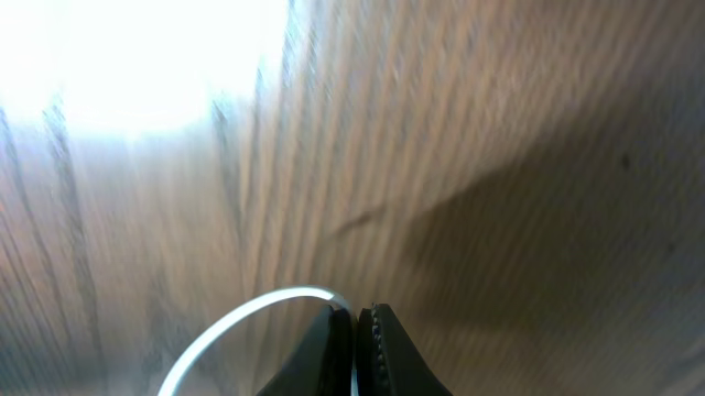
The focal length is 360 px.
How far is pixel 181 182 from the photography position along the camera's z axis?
0.417 feet

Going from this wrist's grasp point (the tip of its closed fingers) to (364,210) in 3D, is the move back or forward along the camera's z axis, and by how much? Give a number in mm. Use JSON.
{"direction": "forward", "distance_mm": 30}

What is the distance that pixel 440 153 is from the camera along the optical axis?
11.3cm

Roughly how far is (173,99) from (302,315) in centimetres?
9.8

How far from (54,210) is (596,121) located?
0.636ft

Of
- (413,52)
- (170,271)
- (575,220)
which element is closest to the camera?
(413,52)

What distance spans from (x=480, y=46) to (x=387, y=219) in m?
0.061

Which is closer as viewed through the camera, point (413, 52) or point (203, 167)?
point (413, 52)

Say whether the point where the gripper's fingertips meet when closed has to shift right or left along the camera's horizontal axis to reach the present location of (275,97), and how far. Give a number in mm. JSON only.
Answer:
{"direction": "left", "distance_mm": 23}

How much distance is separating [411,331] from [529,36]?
11.8cm

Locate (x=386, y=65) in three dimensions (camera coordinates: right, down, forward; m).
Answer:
(0.009, -0.038, 0.101)

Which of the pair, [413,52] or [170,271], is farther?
[170,271]

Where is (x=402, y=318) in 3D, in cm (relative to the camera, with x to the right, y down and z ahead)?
(2.0, 5.0, 15.0)

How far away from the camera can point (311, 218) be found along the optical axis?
129 millimetres

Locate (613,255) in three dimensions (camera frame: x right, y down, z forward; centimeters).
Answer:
(9.1, 2.0, 12.5)

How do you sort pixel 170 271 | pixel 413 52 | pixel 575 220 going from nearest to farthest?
pixel 413 52 → pixel 575 220 → pixel 170 271

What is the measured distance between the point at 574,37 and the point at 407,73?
45 mm

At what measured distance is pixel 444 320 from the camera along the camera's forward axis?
5.82 inches

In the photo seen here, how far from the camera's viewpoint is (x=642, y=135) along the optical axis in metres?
0.104

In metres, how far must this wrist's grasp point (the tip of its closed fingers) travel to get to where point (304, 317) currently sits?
0.065

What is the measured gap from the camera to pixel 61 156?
126 millimetres

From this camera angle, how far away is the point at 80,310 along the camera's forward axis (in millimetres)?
167

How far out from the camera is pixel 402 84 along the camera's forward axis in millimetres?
104

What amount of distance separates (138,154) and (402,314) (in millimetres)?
117

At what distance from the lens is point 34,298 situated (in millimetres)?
166

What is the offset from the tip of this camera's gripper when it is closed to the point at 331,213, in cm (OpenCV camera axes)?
(-0.8, -2.8, 3.2)
